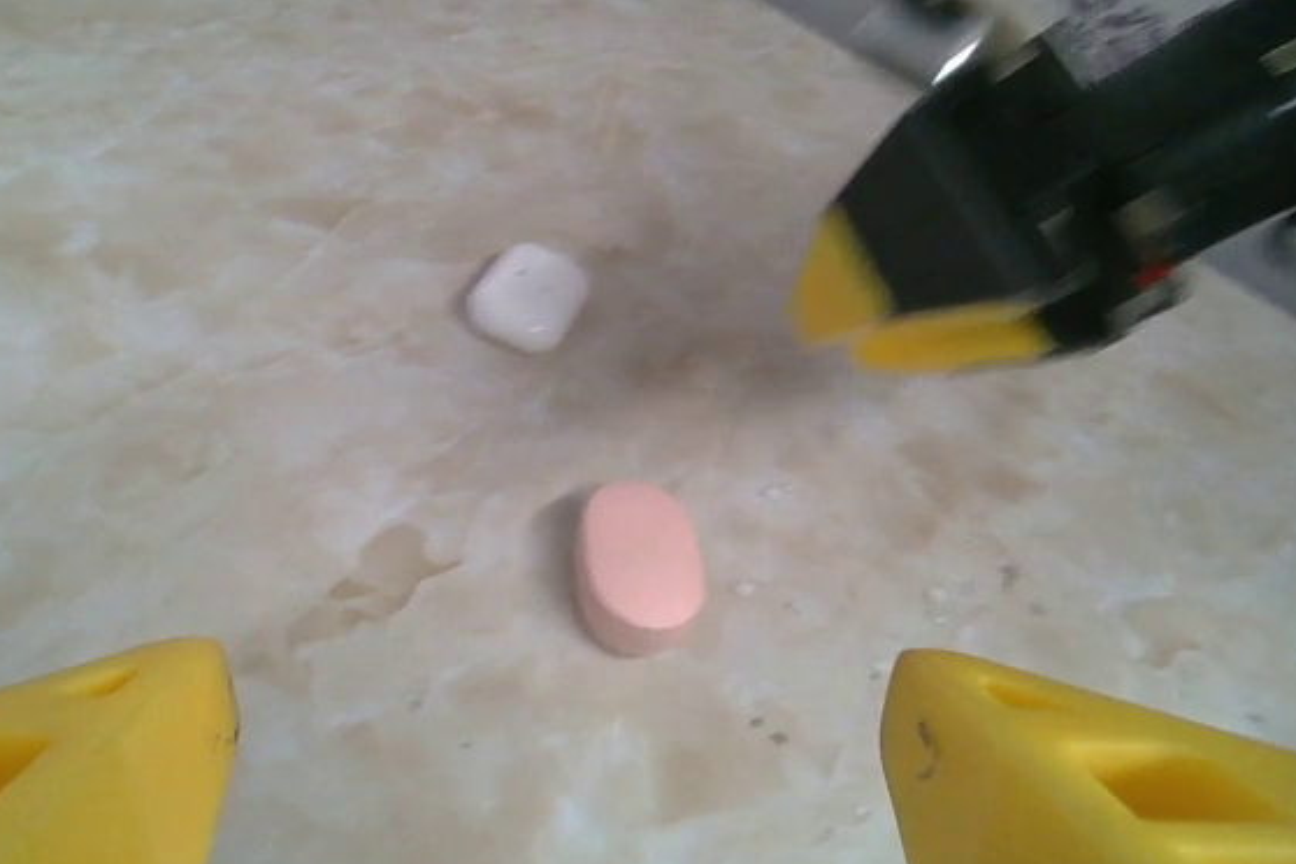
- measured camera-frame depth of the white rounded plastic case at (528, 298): 15.5 inches
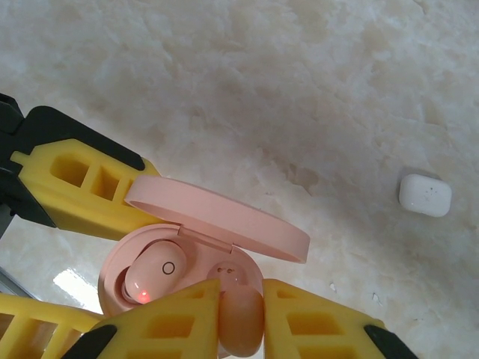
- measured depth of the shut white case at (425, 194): 13.3 inches
